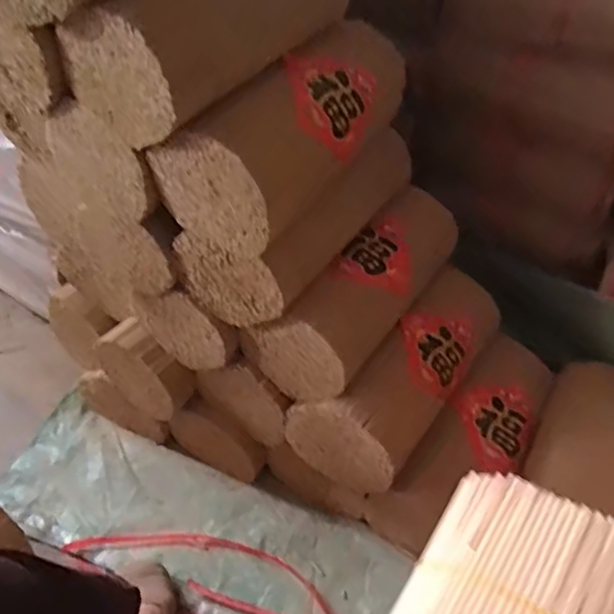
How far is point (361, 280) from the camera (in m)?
0.77
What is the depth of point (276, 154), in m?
0.61
